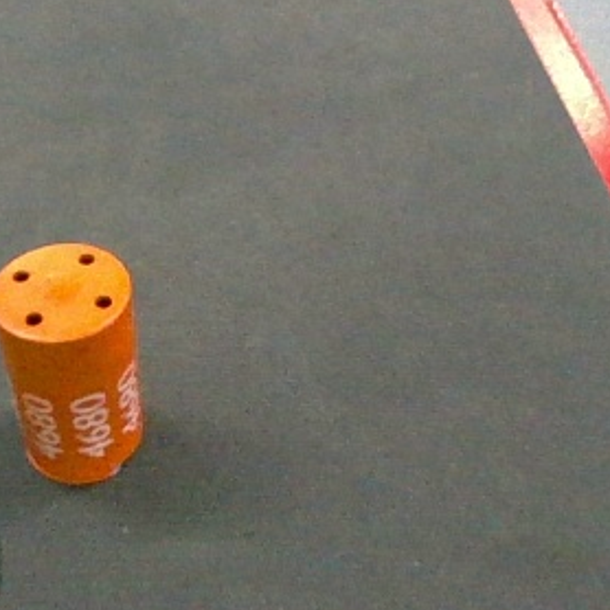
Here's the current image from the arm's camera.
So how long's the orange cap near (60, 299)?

0.088 m

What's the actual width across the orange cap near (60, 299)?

0.041 m

